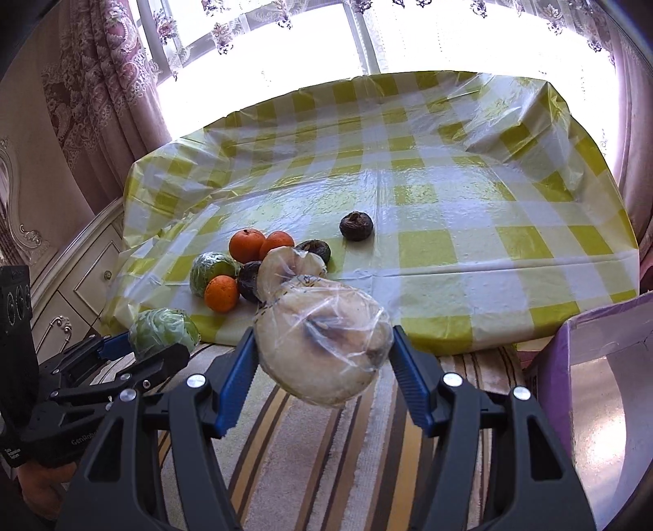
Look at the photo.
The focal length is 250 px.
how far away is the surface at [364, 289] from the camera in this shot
9 inches
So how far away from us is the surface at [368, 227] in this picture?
10 inches
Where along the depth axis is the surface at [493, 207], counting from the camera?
10 inches
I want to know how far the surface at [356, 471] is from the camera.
4 inches
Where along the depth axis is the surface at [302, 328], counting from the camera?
4 inches
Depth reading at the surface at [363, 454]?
4 inches
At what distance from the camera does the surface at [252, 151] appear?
24 inches
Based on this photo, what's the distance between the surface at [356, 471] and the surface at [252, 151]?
27 inches
